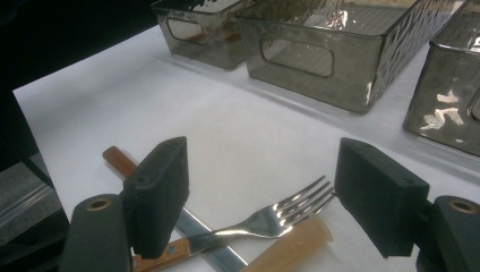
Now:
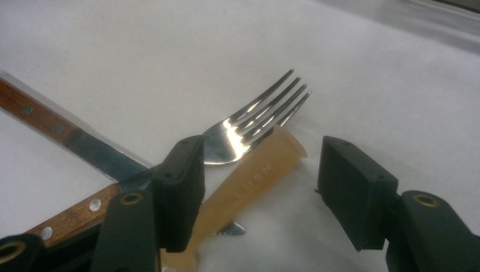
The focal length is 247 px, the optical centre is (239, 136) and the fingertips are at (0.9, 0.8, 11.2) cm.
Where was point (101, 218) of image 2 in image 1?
[173, 261]
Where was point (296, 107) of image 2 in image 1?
[326, 202]
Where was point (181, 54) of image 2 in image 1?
[246, 155]
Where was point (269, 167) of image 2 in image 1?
[303, 241]
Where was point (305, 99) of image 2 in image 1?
[333, 196]
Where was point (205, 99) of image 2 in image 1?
[260, 187]
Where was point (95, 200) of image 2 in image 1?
[171, 246]
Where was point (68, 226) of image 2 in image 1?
[148, 262]
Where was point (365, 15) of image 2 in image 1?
[382, 144]
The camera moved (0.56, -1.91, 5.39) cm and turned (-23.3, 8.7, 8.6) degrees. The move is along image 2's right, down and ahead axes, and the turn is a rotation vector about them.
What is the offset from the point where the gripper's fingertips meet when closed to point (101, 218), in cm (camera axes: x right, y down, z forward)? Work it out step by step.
Same point in image 1: (173, 261)
Lens distortion: small
Corrected for the turn = (173, 261) rotated by (23.3, -8.7, -8.6) degrees = (152, 165)
Shift in y = 165 - 218 = -53 px
Pixels from centre = 165 - 136 = 29 px
Depth = (focal length × move down - pixels from centre × move ahead) / shift = (247 × (-1.91) - 29 × 5.39) / (-53) = (-471.77 - 156.31) / (-53) = -628.08 / (-53) = 11.9 cm
Right of the camera = (x - centre x) × depth / focal length = (101 - 239) × 11.9 / 247 = -6.6 cm
Down from the camera = (y - centre y) × depth / focal length = (218 - 136) × 11.9 / 247 = 4.0 cm
Offset = (right, down, depth) - fingertips = (-6.6, 4.0, 11.9) - (0.9, 0.8, 11.2) = (-7.5, 3.2, 0.7) cm
Would closing now pinch that exact spot? no
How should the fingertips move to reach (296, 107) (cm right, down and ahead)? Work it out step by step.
Same point in image 1: (326, 202)
Lens distortion: small
Corrected for the turn = (326, 202) rotated by (23.3, -8.7, -8.6) degrees = (285, 89)
Shift in y = 89 - 107 = -18 px
Pixels from centre = 89 - 136 = -47 px
Depth = (focal length × move down - pixels from centre × move ahead) / shift = (247 × (-1.91) - (-47) × 5.39) / (-18) = (-471.77 - (-253.33)) / (-18) = -218.44 / (-18) = 12.1 cm
Right of the camera = (x - centre x) × depth / focal length = (296 - 239) × 12.1 / 247 = 2.8 cm
Down from the camera = (y - centre y) × depth / focal length = (107 - 136) × 12.1 / 247 = -1.4 cm
Offset = (right, down, depth) - fingertips = (2.8, -1.4, 12.1) - (0.9, 0.8, 11.2) = (1.9, -2.2, 0.9) cm
Would closing now pinch that exact spot? no
